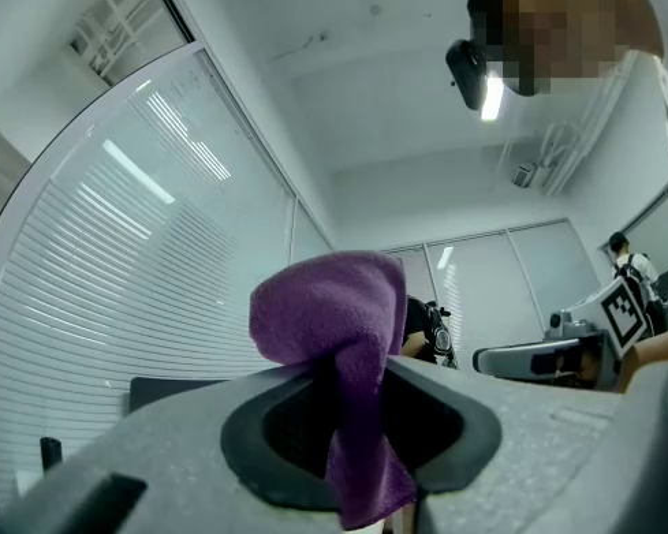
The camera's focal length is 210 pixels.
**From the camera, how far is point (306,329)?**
About 9.7 cm

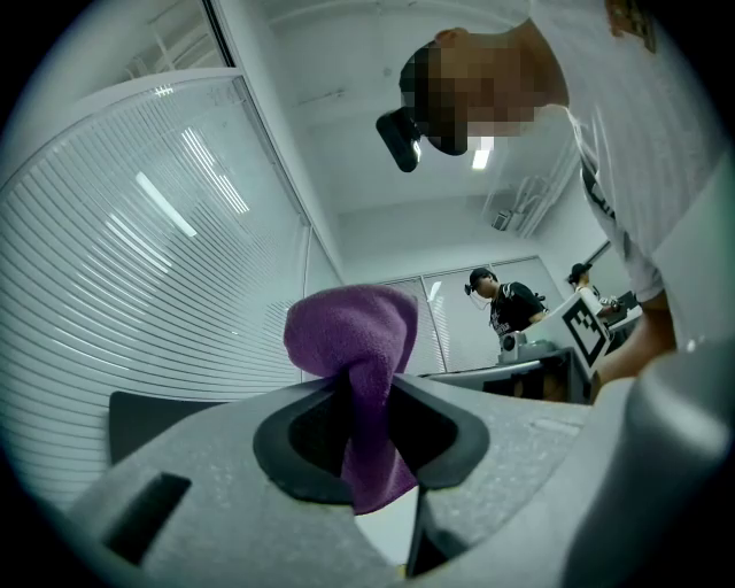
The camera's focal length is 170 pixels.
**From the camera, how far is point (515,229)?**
About 280.8 cm

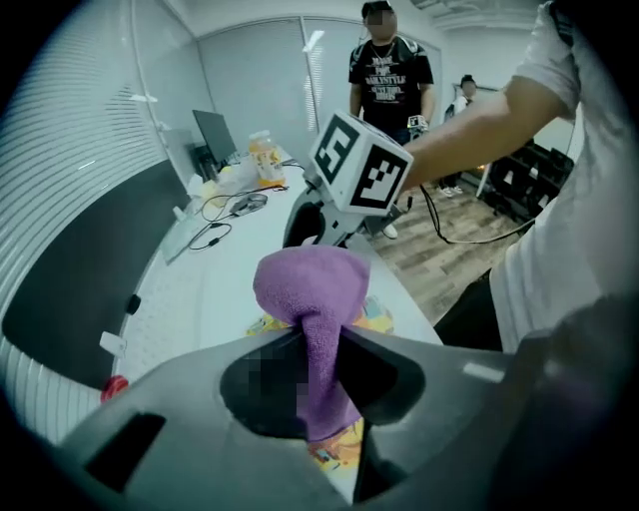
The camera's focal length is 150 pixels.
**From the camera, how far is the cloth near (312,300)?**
About 9.1 cm

